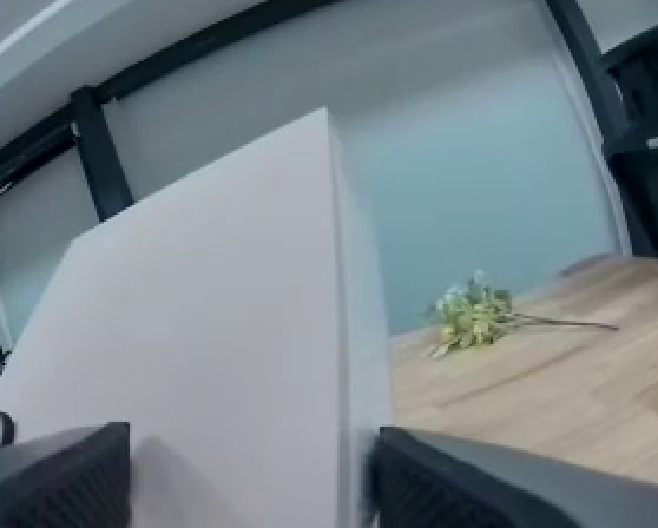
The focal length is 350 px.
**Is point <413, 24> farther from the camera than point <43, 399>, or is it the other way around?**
point <413, 24>

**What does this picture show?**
A gripper's two dark jaws are on either side of a large white box-like object, with a sprig of flowers lying on a wooden surface to the right and a pale wall with dark frames behind.

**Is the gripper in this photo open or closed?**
The gripper is open, with its two jaws spread apart.

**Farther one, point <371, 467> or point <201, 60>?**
point <201, 60>

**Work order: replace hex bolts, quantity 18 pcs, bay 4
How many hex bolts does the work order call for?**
The work order calls for 18 hex bolts.

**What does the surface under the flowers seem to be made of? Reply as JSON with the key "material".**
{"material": "wood"}

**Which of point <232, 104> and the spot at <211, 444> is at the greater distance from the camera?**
point <232, 104>

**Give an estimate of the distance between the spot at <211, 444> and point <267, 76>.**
1193 mm

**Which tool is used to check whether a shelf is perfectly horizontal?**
A spirit level is used to check whether a shelf is horizontal.

